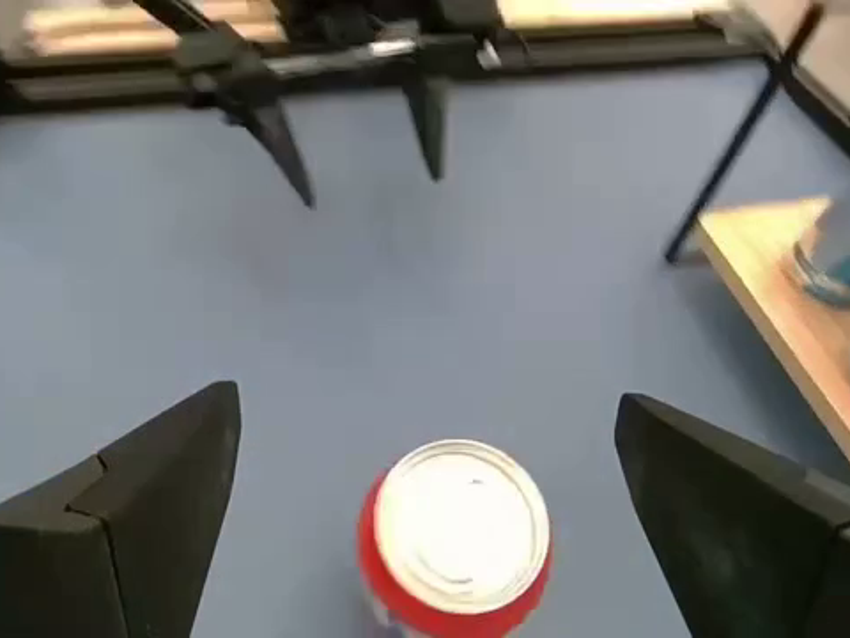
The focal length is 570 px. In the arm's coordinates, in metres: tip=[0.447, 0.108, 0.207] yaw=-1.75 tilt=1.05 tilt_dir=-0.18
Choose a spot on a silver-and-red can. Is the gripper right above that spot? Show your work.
Silver-and-red can: at (454, 523)
Spot straight below the gripper: (416, 566)
Offset right in the image ≈ 0.013 m
Offset up in the image ≈ 0.013 m
Image right, in the arm's axes = (cos(yaw), sin(yaw)) = (cos(-1.75), sin(-1.75)) = (-0.178, -0.984)
Image up, in the arm's axes = (-sin(yaw), cos(yaw)) = (0.984, -0.178)
Move = offset right · image right + offset up · image up = 0.013 · (-0.178, -0.984) + 0.013 · (0.984, -0.178) = (0.010, -0.015) m
Target = tip + move = (0.447, 0.108) + (0.010, -0.015) = (0.457, 0.093) m
Distance to move = √(0.010² + (-0.015)²) = 0.018 m
Lined up (within 0.02 m)? 0.018 < 0.02, so yes
